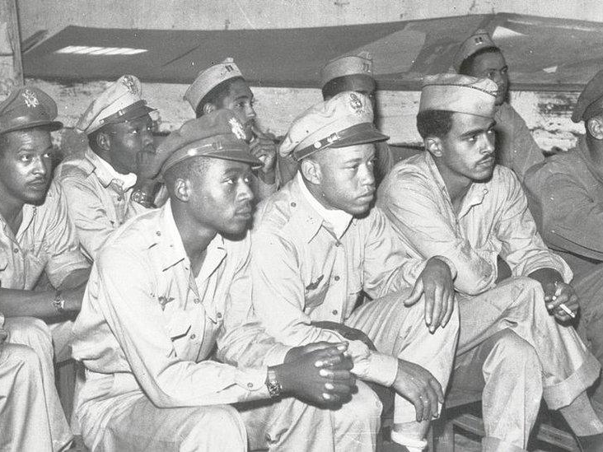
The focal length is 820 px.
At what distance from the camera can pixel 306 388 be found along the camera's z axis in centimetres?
251

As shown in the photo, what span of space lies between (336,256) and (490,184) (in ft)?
2.84

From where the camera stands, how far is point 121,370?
2.80 m

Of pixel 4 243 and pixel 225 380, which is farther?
pixel 4 243

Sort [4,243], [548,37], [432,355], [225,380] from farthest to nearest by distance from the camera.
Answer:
[548,37] → [4,243] → [432,355] → [225,380]

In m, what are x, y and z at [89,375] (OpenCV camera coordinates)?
(-0.75, 0.53, 2.87)

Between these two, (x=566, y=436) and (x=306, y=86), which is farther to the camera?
(x=306, y=86)

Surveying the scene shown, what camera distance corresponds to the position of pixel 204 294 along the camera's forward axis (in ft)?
9.52

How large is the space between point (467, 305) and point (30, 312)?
6.01 ft

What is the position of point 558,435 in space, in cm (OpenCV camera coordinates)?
(104, 85, 337)

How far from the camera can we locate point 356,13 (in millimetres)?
6353

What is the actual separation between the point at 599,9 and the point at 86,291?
435 cm

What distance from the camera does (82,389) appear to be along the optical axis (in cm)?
285

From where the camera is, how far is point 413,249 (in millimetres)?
3554

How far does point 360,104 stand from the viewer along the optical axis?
10.6 ft

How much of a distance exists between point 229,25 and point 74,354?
452 centimetres

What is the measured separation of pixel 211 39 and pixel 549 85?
281 centimetres

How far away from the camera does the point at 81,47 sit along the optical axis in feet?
23.0

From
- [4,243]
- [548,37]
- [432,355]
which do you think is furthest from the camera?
[548,37]

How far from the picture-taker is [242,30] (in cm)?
680

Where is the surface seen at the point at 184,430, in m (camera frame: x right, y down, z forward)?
(-0.36, 0.63, 2.50)

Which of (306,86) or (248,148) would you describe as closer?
(248,148)

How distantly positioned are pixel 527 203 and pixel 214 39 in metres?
3.65
